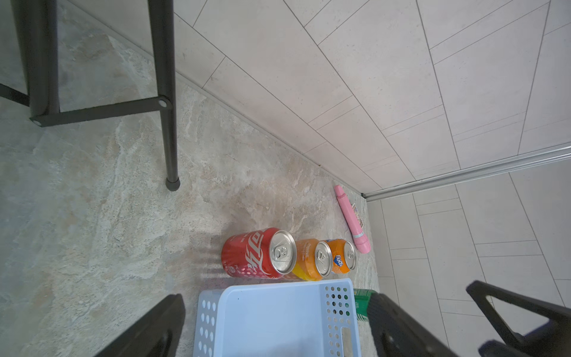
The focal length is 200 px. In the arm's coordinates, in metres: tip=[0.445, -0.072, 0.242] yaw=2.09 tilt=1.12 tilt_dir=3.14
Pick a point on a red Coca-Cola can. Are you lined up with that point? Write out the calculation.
Red Coca-Cola can: at (258, 253)
Where the gripper would land if lowered vertically: (141, 291)
Gap right in the image ≈ 0.097 m
Gap up in the image ≈ 0.040 m
Image right, in the arm's axes = (cos(yaw), sin(yaw)) = (cos(2.09), sin(2.09)) = (-0.496, 0.868)
Image up, in the arm's axes = (-sin(yaw), cos(yaw)) = (-0.868, -0.496)
Move = gap right × image right + gap up × image up = 0.097 × (-0.496, 0.868) + 0.040 × (-0.868, -0.496) = (-0.083, 0.064) m
New position = tip + move = (0.445, -0.072) + (-0.083, 0.064) = (0.362, -0.008) m
Length of the move = √((-0.083)² + 0.064²) = 0.105 m
Lined up (within 0.02 m)? 0.105 ≥ 0.02, so no
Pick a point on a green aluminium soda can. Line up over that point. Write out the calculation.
Green aluminium soda can: at (363, 294)
Where the gripper would land if lowered vertically: (141, 291)
Gap right in the image ≈ 0.427 m
Gap up in the image ≈ -0.013 m
Image right, in the arm's axes = (cos(yaw), sin(yaw)) = (cos(2.09), sin(2.09)) = (-0.496, 0.868)
Image up, in the arm's axes = (-sin(yaw), cos(yaw)) = (-0.868, -0.496)
Move = gap right × image right + gap up × image up = 0.427 × (-0.496, 0.868) + (-0.013) × (-0.868, -0.496) = (-0.201, 0.377) m
New position = tip + move = (0.445, -0.072) + (-0.201, 0.377) = (0.244, 0.305) m
Length of the move = √((-0.201)² + 0.377²) = 0.427 m
Already lined up (within 0.02 m)? 0.427 ≥ 0.02, so no
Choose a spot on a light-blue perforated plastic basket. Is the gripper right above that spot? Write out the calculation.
Light-blue perforated plastic basket: at (282, 319)
Where the gripper would land if lowered vertically: (141, 291)
Gap right in the image ≈ 0.246 m
Gap up in the image ≈ -0.050 m
Image right, in the arm's axes = (cos(yaw), sin(yaw)) = (cos(2.09), sin(2.09)) = (-0.496, 0.868)
Image up, in the arm's axes = (-sin(yaw), cos(yaw)) = (-0.868, -0.496)
Move = gap right × image right + gap up × image up = 0.246 × (-0.496, 0.868) + (-0.050) × (-0.868, -0.496) = (-0.079, 0.238) m
New position = tip + move = (0.445, -0.072) + (-0.079, 0.238) = (0.366, 0.166) m
Length of the move = √((-0.079)² + 0.238²) = 0.251 m
Lined up (within 0.02 m)? 0.251 ≥ 0.02, so no
